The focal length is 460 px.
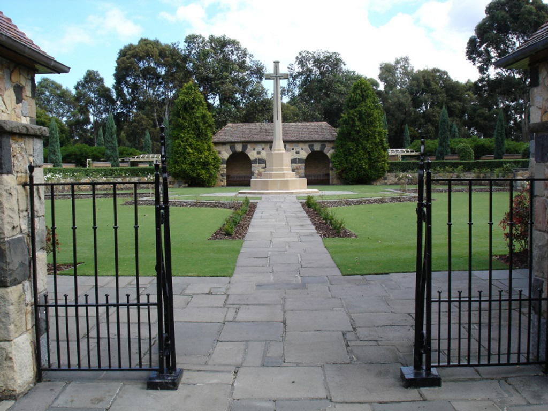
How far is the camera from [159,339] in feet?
10.6

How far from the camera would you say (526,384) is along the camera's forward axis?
3.12 m

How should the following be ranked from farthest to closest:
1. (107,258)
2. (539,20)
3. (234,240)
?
1. (539,20)
2. (234,240)
3. (107,258)

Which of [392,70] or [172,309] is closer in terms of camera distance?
[172,309]

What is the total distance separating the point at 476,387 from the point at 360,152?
72.8 feet

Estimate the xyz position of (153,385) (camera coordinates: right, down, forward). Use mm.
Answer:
(-819, 1222, 3129)

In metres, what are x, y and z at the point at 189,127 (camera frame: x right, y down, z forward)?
(-4.67, -4.32, 25.41)

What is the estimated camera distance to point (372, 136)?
24938mm

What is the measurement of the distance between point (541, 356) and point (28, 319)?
12.5ft

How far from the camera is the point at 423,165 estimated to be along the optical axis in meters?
3.10

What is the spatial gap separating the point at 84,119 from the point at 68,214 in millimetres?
40996

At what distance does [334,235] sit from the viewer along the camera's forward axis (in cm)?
920

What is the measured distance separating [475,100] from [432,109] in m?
4.77

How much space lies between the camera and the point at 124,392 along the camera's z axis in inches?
122

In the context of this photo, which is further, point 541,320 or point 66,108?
point 66,108

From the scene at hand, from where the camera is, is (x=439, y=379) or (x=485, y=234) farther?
(x=485, y=234)

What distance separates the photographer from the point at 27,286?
130 inches

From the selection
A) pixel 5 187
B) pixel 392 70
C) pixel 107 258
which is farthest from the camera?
pixel 392 70

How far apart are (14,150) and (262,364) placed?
2324 mm

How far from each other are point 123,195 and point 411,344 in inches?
741

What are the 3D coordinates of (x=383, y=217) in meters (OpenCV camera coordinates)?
(2.81, 0.31, 11.85)

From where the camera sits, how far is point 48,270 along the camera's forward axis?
670 cm

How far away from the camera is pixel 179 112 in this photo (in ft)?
84.4
